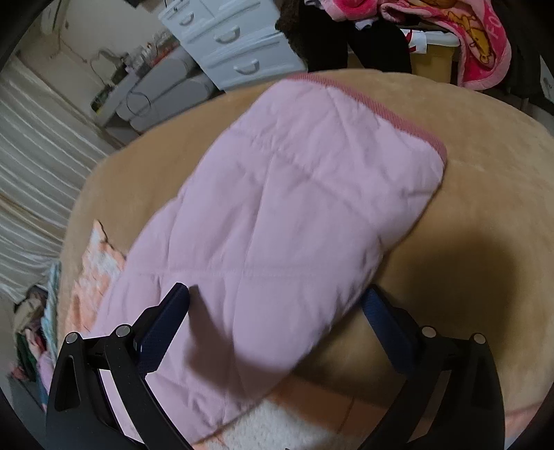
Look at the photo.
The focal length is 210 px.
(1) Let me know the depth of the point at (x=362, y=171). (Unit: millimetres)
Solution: That's 92 millimetres.
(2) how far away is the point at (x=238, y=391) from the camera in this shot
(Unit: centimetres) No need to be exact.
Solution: I'd say 8 centimetres.
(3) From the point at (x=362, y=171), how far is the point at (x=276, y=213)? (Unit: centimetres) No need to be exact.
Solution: 5 centimetres or so.
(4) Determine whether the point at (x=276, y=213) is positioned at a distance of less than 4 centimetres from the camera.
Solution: No
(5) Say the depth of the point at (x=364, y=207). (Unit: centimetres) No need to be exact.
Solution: Around 9 centimetres.
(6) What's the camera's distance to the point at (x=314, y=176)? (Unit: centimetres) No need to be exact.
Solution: Estimated at 10 centimetres.
